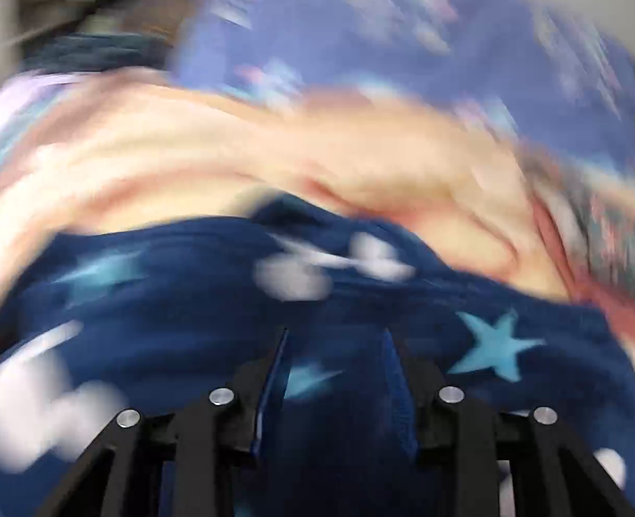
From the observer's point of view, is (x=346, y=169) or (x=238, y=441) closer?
(x=238, y=441)

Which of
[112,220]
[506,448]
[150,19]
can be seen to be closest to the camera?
[506,448]

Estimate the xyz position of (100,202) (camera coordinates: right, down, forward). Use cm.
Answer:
(-21.6, -5.4, 26.0)

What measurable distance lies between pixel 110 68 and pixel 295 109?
697 mm

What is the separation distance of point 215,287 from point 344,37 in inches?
31.89

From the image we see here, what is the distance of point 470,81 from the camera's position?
66.7 cm

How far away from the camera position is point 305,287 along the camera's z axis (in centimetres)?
17.0

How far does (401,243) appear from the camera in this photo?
0.221 m

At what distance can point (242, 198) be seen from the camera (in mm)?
285

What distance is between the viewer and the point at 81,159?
1.201ft

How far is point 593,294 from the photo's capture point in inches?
7.15

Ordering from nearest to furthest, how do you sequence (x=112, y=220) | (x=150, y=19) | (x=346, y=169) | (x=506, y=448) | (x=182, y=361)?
(x=506, y=448), (x=182, y=361), (x=112, y=220), (x=346, y=169), (x=150, y=19)

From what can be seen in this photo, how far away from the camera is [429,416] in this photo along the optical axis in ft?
0.228

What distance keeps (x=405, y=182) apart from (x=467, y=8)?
27.79 inches

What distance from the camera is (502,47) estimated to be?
0.612 meters

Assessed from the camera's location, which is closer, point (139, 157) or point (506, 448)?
point (506, 448)

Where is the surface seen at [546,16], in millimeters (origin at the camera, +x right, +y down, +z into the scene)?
(653, -711, 544)

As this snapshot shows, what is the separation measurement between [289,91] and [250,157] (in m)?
0.254

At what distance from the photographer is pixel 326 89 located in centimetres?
55.1

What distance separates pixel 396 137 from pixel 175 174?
30.5 centimetres

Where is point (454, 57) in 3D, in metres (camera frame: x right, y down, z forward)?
(0.349, -0.526, 0.656)

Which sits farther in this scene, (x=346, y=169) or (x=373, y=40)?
(x=373, y=40)
